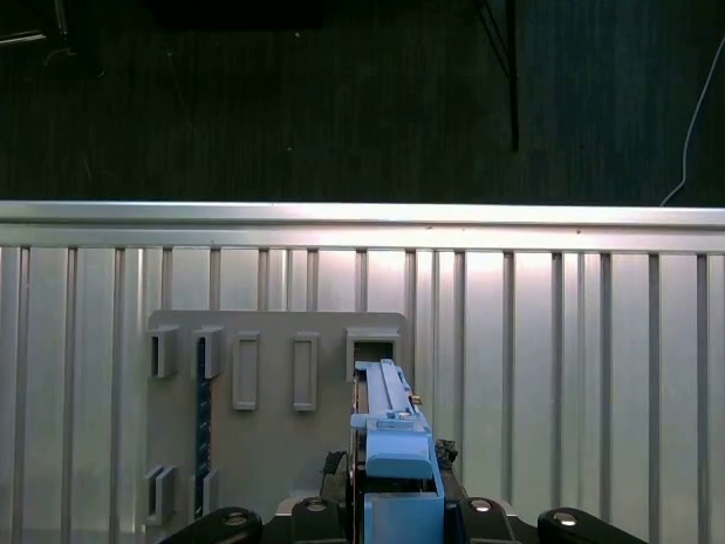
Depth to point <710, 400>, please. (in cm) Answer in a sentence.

From where the picture was taken, point <710, 400> is about 37.3 centimetres away.

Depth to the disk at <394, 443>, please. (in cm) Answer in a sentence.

From where the picture was taken, the disk at <394, 443> is about 13.1 centimetres away.

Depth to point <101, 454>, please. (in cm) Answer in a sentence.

From where the picture was taken, point <101, 454> is about 37.0 centimetres away.

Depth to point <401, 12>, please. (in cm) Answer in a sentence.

From where the picture was taken, point <401, 12> is about 122.2 centimetres away.

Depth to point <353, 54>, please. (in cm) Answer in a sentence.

From where the picture was taken, point <353, 54> is about 121.7 centimetres away.

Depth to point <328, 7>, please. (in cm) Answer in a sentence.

From where the picture was taken, point <328, 7> is about 122.1 centimetres away.

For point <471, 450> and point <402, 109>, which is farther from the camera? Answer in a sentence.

Ranking point <471, 450> and point <402, 109> by depth, the farther comes out as point <402, 109>.

